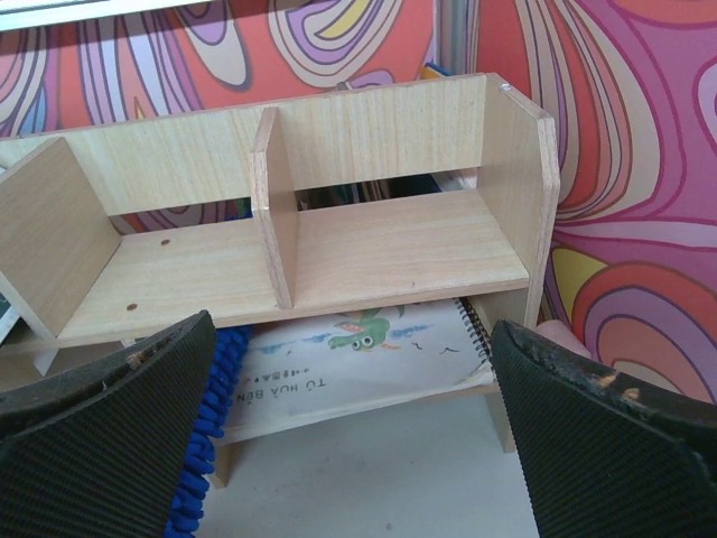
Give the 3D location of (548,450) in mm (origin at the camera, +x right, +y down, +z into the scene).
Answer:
(46, 43, 107)

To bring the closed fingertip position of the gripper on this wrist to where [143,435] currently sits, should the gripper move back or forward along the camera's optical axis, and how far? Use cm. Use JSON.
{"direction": "back", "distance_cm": 4.9}

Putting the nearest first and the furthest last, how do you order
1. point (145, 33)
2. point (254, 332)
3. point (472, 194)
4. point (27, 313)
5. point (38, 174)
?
1. point (27, 313)
2. point (38, 174)
3. point (472, 194)
4. point (254, 332)
5. point (145, 33)

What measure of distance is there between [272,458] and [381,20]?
0.606 metres

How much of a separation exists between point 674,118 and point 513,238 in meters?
0.146

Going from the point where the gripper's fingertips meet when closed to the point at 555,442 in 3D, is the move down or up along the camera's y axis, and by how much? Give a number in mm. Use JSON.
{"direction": "down", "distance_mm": 22}

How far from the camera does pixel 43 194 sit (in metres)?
0.348

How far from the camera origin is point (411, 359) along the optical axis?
1.399 ft

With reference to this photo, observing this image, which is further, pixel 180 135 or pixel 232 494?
pixel 232 494

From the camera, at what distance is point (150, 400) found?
0.339 ft

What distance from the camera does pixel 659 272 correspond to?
0.382m

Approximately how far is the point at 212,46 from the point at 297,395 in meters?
0.497

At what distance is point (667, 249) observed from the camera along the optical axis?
0.367 m

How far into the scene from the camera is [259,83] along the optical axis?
657 millimetres

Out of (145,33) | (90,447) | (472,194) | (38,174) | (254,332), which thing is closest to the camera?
(90,447)

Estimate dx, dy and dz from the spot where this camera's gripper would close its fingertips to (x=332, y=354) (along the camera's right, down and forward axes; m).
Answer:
(-0.023, 0.063, 0.292)

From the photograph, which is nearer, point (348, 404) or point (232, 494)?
point (348, 404)

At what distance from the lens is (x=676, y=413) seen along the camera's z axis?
2.80 inches

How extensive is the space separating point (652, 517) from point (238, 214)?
0.751 meters

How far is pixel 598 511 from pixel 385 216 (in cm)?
35.3

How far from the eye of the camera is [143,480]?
0.330 ft

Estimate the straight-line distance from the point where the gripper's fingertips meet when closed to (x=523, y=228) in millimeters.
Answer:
228

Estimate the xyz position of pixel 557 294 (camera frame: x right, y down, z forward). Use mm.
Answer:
(248, 25, 548)

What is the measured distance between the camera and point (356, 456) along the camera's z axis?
50.4 centimetres

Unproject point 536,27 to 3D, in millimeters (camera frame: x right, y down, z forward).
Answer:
(188, -259, 463)

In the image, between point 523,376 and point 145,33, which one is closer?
point 523,376

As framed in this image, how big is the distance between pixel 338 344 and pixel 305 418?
85 mm
